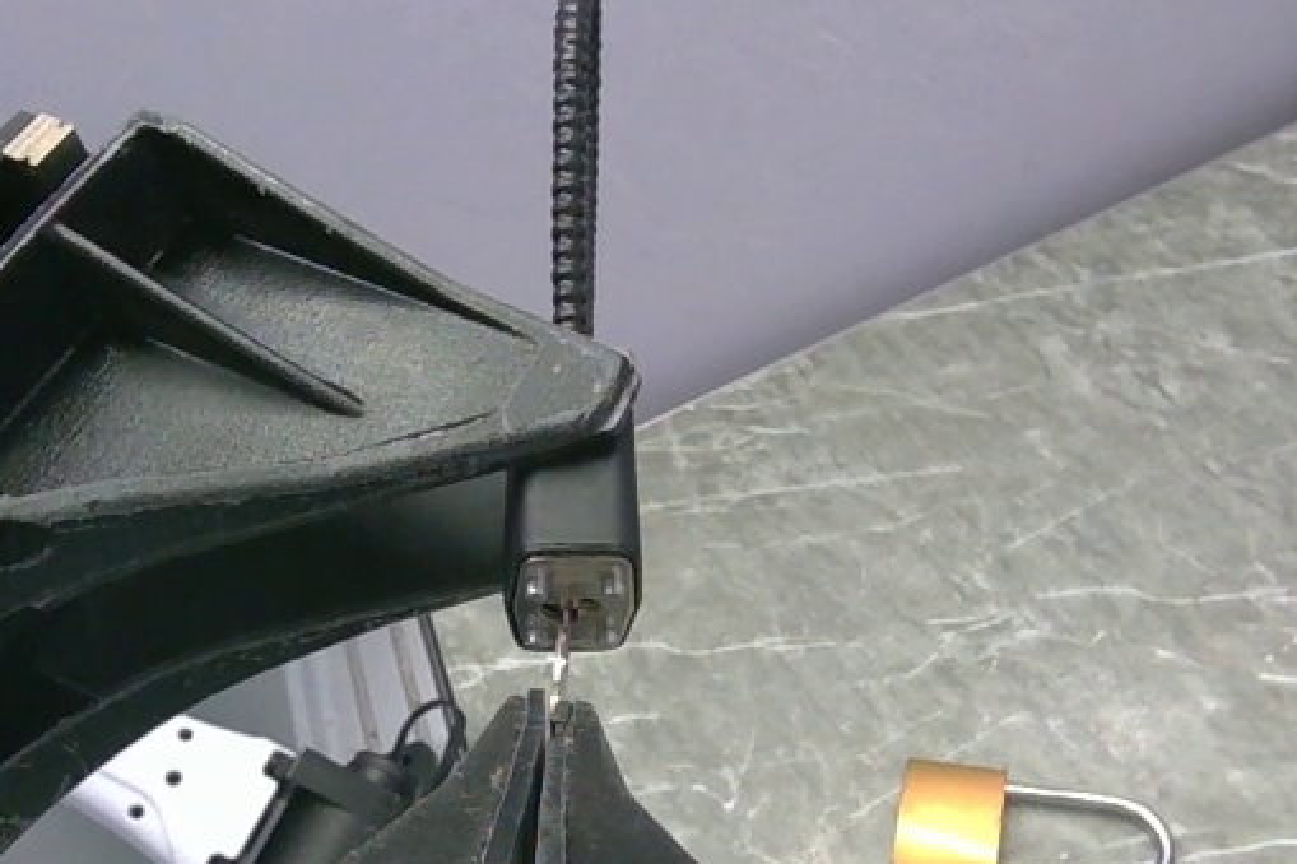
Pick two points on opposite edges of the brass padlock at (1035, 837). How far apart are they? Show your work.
True size ≈ 11.4 cm
Edges: (897, 818), (1172, 856)
Size in the image = √((1172 − 897)² + (856 − 818)²) = 278 px
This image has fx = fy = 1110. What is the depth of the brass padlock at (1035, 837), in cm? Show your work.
Depth = focal length × true size ÷ size in the image = 1110 × 11.4 ÷ 278 = 45.5 cm
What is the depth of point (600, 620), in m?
0.161
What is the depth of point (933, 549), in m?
0.593
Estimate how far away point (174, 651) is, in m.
0.175
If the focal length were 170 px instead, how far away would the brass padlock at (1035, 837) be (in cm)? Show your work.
Depth = focal length × true size ÷ size in the image = 170 × 11.4 ÷ 278 = 7.0 cm
